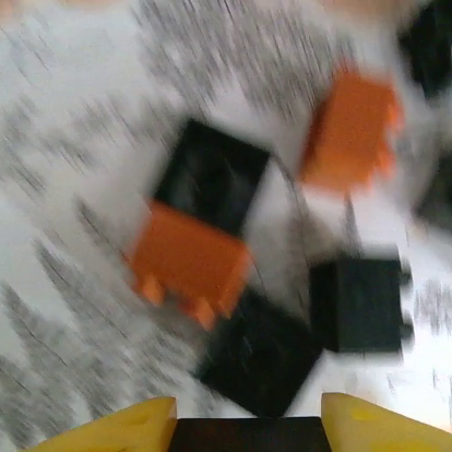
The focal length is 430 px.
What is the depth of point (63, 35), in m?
0.153
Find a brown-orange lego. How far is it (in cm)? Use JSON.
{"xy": [346, 152], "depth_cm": 12.6}
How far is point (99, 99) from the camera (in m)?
0.152
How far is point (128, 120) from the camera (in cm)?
15.3
